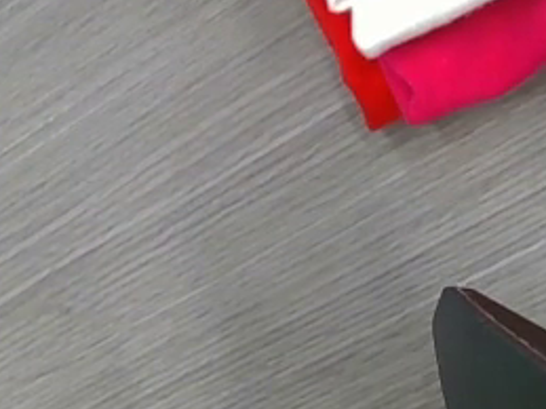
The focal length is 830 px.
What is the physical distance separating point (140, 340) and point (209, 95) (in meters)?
0.082

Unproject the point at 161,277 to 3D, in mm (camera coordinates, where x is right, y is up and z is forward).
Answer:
(-35, -23, 259)

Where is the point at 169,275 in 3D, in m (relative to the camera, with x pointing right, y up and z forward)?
(-0.033, -0.022, 0.258)

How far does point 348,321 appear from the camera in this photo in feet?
0.773

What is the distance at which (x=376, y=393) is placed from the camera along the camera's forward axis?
22.8 centimetres

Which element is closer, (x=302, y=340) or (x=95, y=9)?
(x=302, y=340)

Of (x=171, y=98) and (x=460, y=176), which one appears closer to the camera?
(x=460, y=176)

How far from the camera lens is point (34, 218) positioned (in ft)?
0.923

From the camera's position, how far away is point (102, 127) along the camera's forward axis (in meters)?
0.281

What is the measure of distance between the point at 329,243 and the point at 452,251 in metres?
0.035

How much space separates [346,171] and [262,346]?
0.057m

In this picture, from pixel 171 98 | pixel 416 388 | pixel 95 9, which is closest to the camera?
pixel 416 388

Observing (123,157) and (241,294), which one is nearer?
(241,294)

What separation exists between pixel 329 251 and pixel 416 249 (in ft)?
0.082

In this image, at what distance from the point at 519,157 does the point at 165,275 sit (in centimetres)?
11.1

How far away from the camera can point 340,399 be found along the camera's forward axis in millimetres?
231

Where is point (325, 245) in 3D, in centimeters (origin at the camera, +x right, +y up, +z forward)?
(1.5, -1.2, 24.3)

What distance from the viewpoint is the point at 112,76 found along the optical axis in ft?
0.933

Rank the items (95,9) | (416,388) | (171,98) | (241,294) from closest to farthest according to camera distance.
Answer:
1. (416,388)
2. (241,294)
3. (171,98)
4. (95,9)

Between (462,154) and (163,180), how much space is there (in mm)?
94

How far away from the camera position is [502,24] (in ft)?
0.638

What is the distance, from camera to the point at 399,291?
233mm

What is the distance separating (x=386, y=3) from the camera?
7.40 inches
